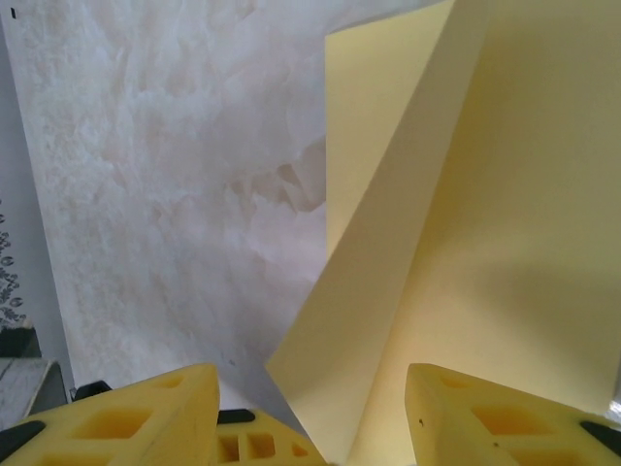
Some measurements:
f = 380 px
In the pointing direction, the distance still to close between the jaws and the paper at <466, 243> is 3.0 cm.
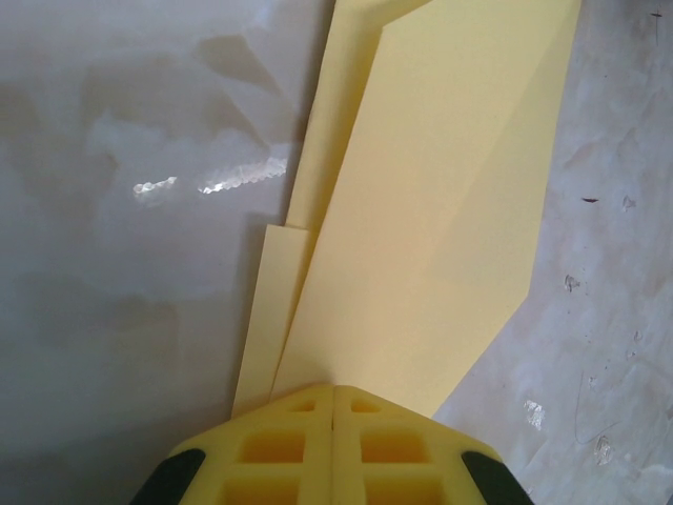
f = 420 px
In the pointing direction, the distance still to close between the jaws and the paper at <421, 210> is 2.9 cm.
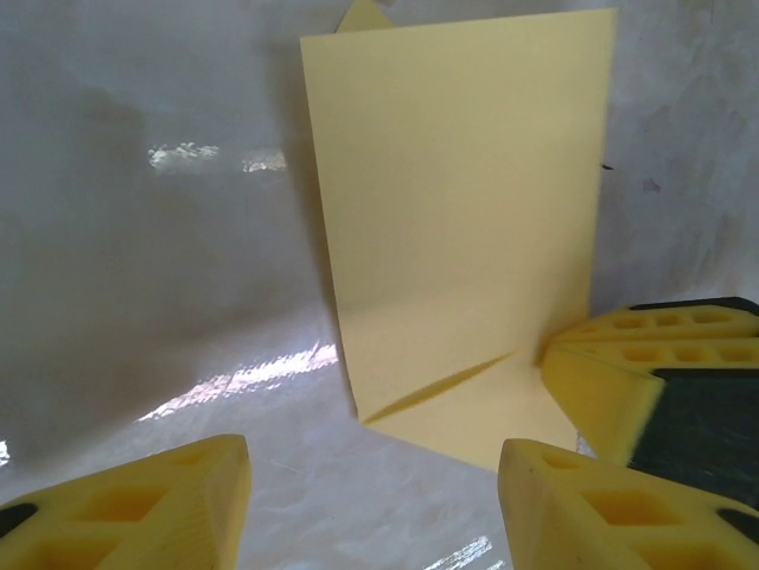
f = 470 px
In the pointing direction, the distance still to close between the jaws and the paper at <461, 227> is 6.4 cm.
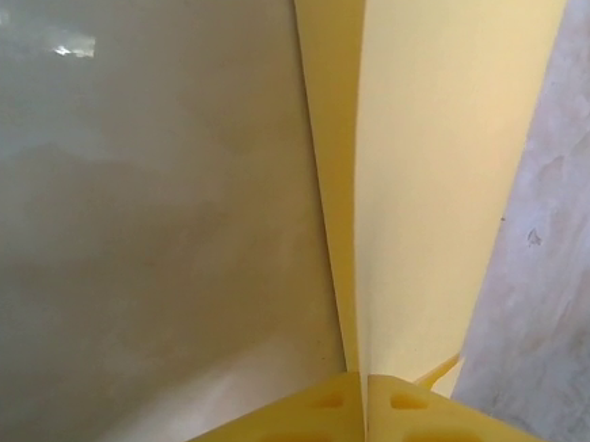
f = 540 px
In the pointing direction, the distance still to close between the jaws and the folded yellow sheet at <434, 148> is 4.8 cm.
